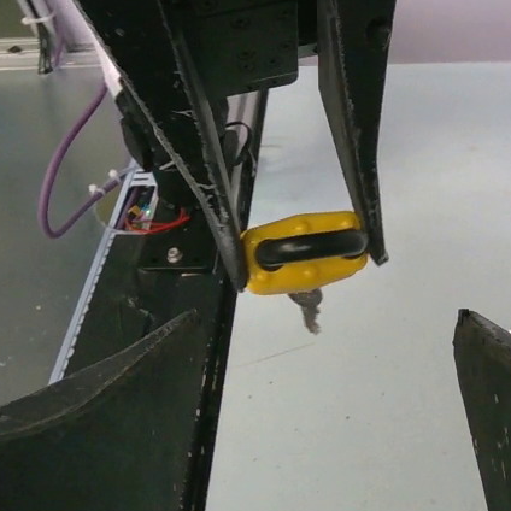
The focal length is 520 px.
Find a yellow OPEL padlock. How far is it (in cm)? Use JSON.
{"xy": [306, 247], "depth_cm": 17.6}
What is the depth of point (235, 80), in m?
0.20
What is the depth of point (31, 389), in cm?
41.8
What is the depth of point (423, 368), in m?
0.42
